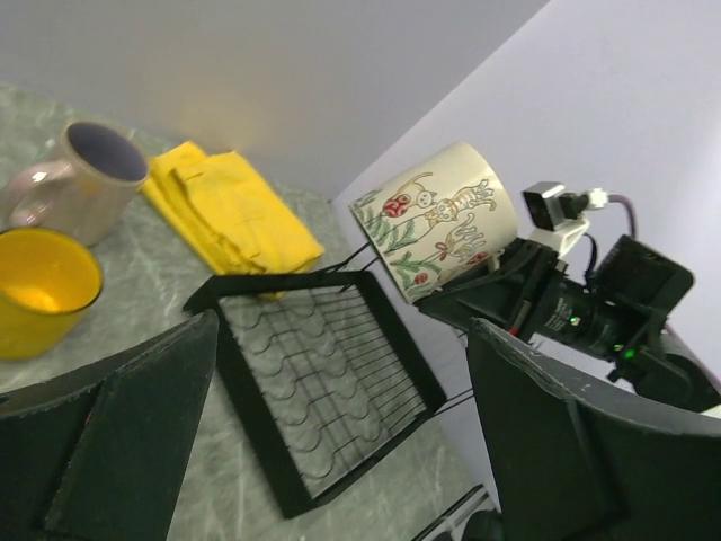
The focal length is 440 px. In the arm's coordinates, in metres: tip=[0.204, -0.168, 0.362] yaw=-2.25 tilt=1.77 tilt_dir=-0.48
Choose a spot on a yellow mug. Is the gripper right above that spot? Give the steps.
Yellow mug: pixel (51, 276)
Spot straight below the gripper: below the picture
Offset right in the picture ≈ -0.105 m
Offset up in the picture ≈ 0.222 m
Picture right, in the arm's axes = (cos(yaw), sin(yaw)) = (cos(-2.25), sin(-2.25)) = (-0.628, -0.778)
Picture up, in the arm's axes = (-sin(yaw), cos(yaw)) = (0.778, -0.628)
Move = offset right × picture right + offset up × picture up = -0.105 × (-0.628, -0.778) + 0.222 × (0.778, -0.628) = (0.239, -0.058) m
New position = tip + move = (0.204, -0.168) + (0.239, -0.058) = (0.443, -0.226) m
Length of the move = √(0.239² + (-0.058)²) = 0.246 m
Lined up (within 0.02 m)? 0.246 ≥ 0.02, so no
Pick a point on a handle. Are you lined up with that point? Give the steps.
Handle: pixel (38, 175)
Spot straight below the gripper: below the picture
Offset right in the picture ≈ -0.167 m
Offset up in the picture ≈ 0.262 m
Picture right, in the arm's axes = (cos(yaw), sin(yaw)) = (cos(-2.25), sin(-2.25)) = (-0.628, -0.778)
Picture up, in the arm's axes = (-sin(yaw), cos(yaw)) = (0.778, -0.628)
Move = offset right × picture right + offset up × picture up = -0.167 × (-0.628, -0.778) + 0.262 × (0.778, -0.628) = (0.309, -0.035) m
New position = tip + move = (0.204, -0.168) + (0.309, -0.035) = (0.513, -0.203) m
Length of the move = √(0.309² + (-0.035)²) = 0.311 m
Lined up (within 0.02 m)? 0.311 ≥ 0.02, so no
